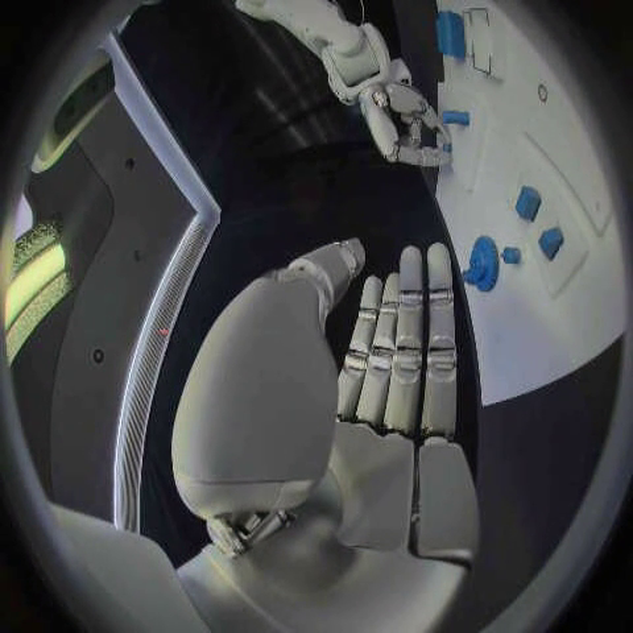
Q: From the camera, how far is the point at (x=187, y=222) in meters? Digits only.
A: 1.37
Q: What's the distance from my viewpoint to the point at (x=158, y=339) in meters? Digits only.
A: 1.19
Q: How much further from the lens than the point at (x=164, y=232) is the point at (x=206, y=216) in meters? Digits only.
A: 0.32
Q: Could you check if the point at (x=183, y=154) is closer to the camera than 0.7 m? Return a boolean.
A: False
Q: distance from the point at (x=187, y=222) to the point at (x=158, y=339) in meters? Digits only.
A: 0.92
Q: Find the depth of the point at (x=194, y=265). Give it in meters. Digits only.
A: 1.44
Q: What's the depth of the point at (x=172, y=207) in this frame in meters? Digits only.
A: 1.21
